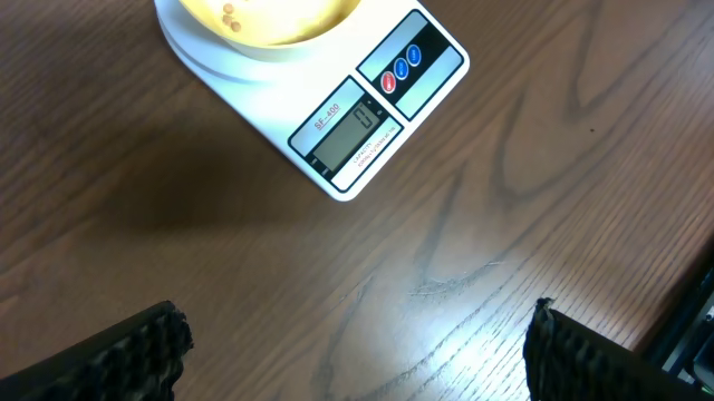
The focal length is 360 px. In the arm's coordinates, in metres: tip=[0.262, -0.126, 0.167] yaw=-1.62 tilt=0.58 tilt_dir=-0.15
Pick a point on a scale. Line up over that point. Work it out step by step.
Scale: pixel (338, 104)
Where the gripper would land: (341, 274)
Gap right in the picture ≈ -0.006 m
Gap up in the picture ≈ 0.123 m
Picture right, in the arm's axes = (cos(yaw), sin(yaw)) = (cos(-1.62), sin(-1.62)) = (-0.049, -0.999)
Picture up, in the arm's axes = (-sin(yaw), cos(yaw)) = (0.999, -0.049)
Move = gap right · picture right + gap up · picture up = -0.006 · (-0.049, -0.999) + 0.123 · (0.999, -0.049) = (0.123, 0.000) m
New position = tip + move = (0.262, -0.126) + (0.123, 0.000) = (0.385, -0.126) m
Distance to move = √(0.123² + 0.000²) = 0.123 m
Lined up before moving (within 0.02 m)? 0.123 ≥ 0.02, so no
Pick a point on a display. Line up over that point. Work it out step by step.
Display: pixel (360, 121)
Where the gripper would land: (341, 274)
Gap right in the picture ≈ 0.011 m
Gap up in the picture ≈ 0.111 m
Picture right, in the arm's axes = (cos(yaw), sin(yaw)) = (cos(-1.62), sin(-1.62)) = (-0.049, -0.999)
Picture up, in the arm's axes = (-sin(yaw), cos(yaw)) = (0.999, -0.049)
Move = gap right · picture right + gap up · picture up = 0.011 · (-0.049, -0.999) + 0.111 · (0.999, -0.049) = (0.110, -0.016) m
New position = tip + move = (0.262, -0.126) + (0.110, -0.016) = (0.372, -0.142) m
Distance to move = √(0.110² + (-0.016)²) = 0.111 m
Lined up before moving (within 0.02 m)? 0.111 ≥ 0.02, so no
